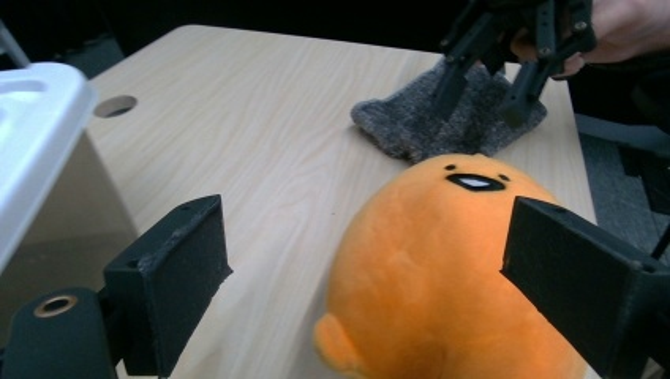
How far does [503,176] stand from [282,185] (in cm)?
19.4

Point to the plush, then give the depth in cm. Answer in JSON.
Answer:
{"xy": [441, 267], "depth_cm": 14.2}

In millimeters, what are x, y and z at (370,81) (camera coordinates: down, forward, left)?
(-139, 439, -45)

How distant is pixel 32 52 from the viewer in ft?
6.298

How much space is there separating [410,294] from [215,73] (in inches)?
16.87

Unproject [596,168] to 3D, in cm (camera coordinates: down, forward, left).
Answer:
(-8.0, 126.0, -96.9)

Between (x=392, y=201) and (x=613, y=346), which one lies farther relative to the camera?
(x=392, y=201)

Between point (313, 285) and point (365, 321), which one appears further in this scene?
point (313, 285)

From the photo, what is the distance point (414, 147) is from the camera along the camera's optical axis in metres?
0.302

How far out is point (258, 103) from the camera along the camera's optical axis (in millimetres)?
409

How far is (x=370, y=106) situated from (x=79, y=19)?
2.555m

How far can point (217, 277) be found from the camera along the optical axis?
0.299ft

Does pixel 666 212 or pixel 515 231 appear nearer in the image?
pixel 515 231

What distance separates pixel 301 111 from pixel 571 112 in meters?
0.303

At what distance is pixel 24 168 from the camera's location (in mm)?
136

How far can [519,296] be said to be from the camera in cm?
13.5

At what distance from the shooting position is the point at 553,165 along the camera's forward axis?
1.057 feet

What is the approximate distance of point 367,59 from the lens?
48.0cm
